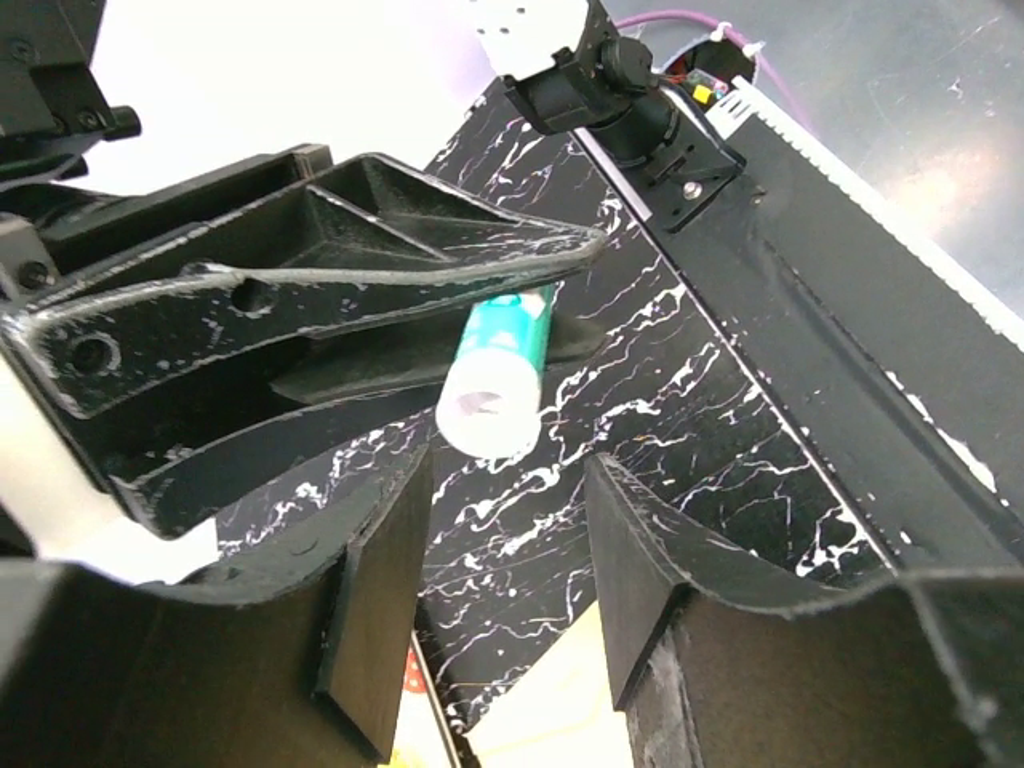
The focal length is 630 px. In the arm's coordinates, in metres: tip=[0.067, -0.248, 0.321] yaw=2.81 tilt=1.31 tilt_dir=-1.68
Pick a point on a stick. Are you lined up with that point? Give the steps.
Stick: pixel (500, 376)
Spot straight below the gripper: (841, 566)
Gap right in the picture ≈ 0.020 m (measured parallel to the ground, though from here the point appears left of the landing spot)
Gap up in the picture ≈ 0.011 m
Picture right, in the arm's axes = (cos(yaw), sin(yaw)) = (cos(2.81), sin(2.81)) = (-0.946, 0.326)
Picture up, in the arm's axes = (-sin(yaw), cos(yaw)) = (-0.326, -0.946)
Move = gap right × picture right + gap up × picture up = 0.020 × (-0.946, 0.326) + 0.011 × (-0.326, -0.946) = (-0.023, -0.004) m
Goal = tip + move = (0.067, -0.248) + (-0.023, -0.004) = (0.044, -0.252) m
Distance to move = √((-0.023)² + (-0.004)²) = 0.023 m
Lined up (within 0.02 m)? 0.023 ≥ 0.02, so no
